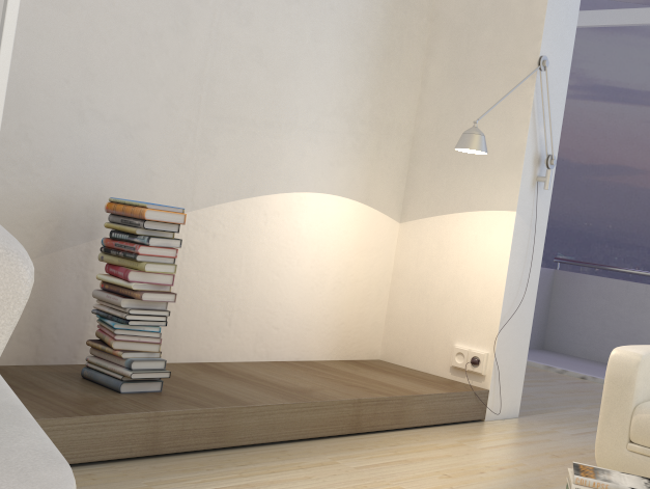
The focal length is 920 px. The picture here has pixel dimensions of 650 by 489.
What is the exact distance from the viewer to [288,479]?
10.4ft

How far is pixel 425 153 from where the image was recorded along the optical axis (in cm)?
518

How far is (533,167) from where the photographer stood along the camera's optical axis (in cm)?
487

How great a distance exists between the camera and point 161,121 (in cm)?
386

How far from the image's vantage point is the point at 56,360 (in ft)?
11.9

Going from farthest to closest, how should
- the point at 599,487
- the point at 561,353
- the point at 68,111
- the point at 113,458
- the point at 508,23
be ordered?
the point at 561,353 > the point at 508,23 > the point at 68,111 > the point at 599,487 > the point at 113,458

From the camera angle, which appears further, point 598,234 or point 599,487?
point 598,234

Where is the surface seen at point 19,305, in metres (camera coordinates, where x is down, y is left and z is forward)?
(0.07, 0.33, 0.97)

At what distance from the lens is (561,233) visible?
11.2 metres

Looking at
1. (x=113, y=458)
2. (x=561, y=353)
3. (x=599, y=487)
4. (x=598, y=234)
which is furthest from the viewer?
(x=598, y=234)

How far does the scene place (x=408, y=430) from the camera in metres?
4.30

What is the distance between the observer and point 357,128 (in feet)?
15.9

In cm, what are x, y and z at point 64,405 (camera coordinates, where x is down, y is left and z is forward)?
(53, 86, 300)

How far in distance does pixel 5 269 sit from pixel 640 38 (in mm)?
11200

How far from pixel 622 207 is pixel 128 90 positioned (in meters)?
8.60

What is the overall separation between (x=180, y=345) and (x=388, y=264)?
1.53m

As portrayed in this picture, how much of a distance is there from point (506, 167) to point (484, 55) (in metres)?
0.64

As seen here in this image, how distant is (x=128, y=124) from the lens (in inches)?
147

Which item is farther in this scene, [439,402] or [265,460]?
[439,402]

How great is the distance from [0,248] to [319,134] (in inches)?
147

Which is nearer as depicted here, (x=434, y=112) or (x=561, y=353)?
(x=434, y=112)

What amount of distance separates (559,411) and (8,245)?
495 centimetres

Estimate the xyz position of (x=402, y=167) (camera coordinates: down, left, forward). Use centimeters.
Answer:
(-43, -44, 521)
